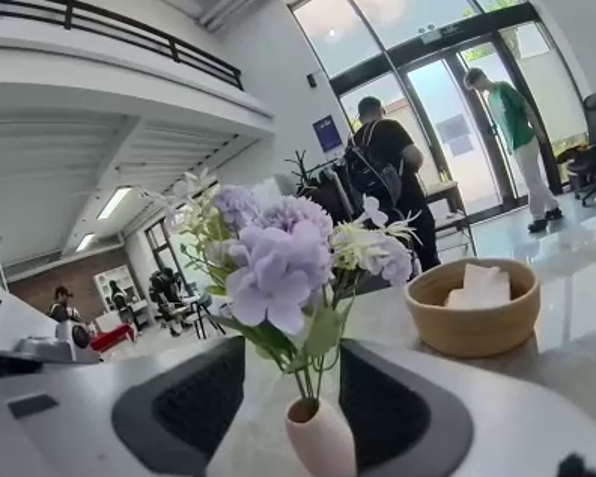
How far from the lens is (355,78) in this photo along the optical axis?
2801mm

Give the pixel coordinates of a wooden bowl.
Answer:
(473, 307)

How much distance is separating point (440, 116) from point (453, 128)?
243 mm

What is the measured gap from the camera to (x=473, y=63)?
6.956 feet

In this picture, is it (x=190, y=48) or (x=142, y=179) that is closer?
(x=190, y=48)

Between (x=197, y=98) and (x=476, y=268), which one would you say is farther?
(x=197, y=98)

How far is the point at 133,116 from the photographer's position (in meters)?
1.68

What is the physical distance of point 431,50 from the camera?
2265 mm

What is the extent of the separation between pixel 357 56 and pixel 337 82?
0.50 meters

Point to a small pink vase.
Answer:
[322,441]

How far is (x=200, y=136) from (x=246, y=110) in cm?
76.5

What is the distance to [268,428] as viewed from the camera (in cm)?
28.5

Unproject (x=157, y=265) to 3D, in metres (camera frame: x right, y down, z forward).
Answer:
(-3.109, 0.622, 4.518)

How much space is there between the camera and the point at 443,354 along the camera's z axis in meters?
0.30

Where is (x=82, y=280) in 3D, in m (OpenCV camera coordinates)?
(-4.934, 1.020, 3.962)

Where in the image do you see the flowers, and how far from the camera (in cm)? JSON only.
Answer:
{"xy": [279, 258], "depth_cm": 11.6}

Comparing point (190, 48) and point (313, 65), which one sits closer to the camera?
point (190, 48)

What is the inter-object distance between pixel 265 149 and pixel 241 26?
2.34m

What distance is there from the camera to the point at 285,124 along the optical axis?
10.132 feet

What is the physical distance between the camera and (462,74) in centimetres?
221.9
